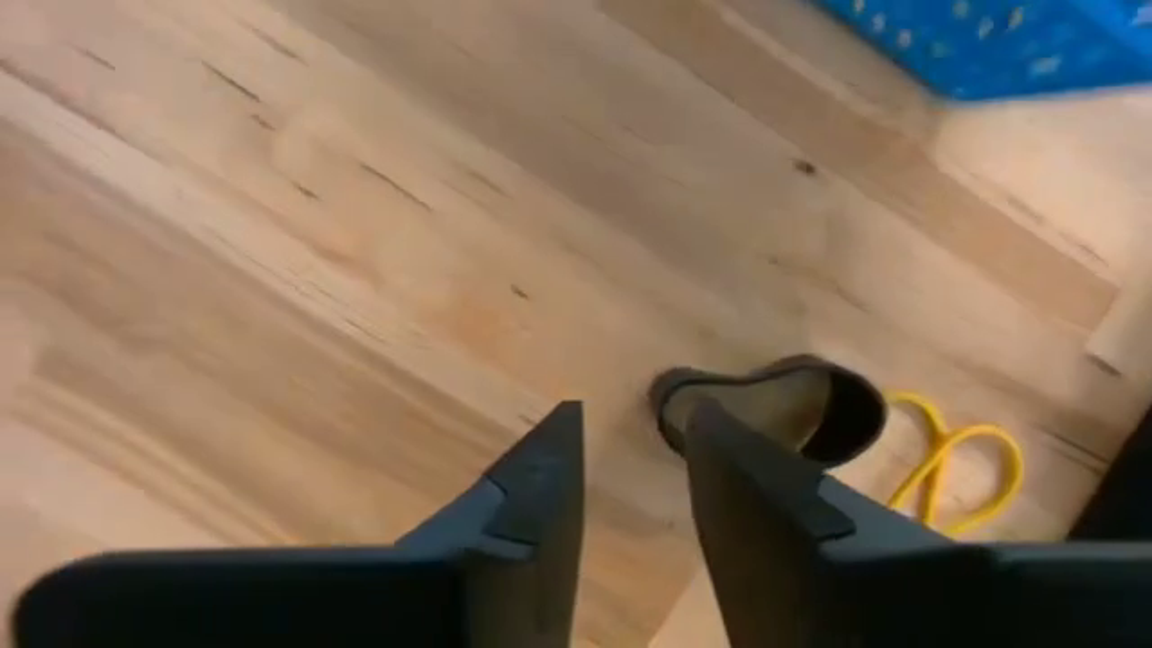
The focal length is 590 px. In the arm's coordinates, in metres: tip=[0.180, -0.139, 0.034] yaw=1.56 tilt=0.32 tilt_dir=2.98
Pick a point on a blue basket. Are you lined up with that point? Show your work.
Blue basket: at (985, 47)
Spot straight below the gripper: (620, 387)
Error right in the image: about 0.072 m
Error up in the image: about 0.076 m
Image right, in the arm's axes = (cos(yaw), sin(yaw)) = (cos(1.56), sin(1.56)) = (0.011, 1.000)
Image up, in the arm's axes = (-sin(yaw), cos(yaw)) = (-1.000, 0.011)
Move = error right * image right + error up * image up = 0.072 * (0.011, 1.000) + 0.076 * (-1.000, 0.011) = (-0.075, 0.073) m
Goal = tip + move = (0.180, -0.139) + (-0.075, 0.073) = (0.105, -0.066) m
Length of the move = sqrt((-0.075)^2 + 0.073^2) = 0.105 m
Lined up (within 0.02 m)? 0.105 >= 0.02, so no
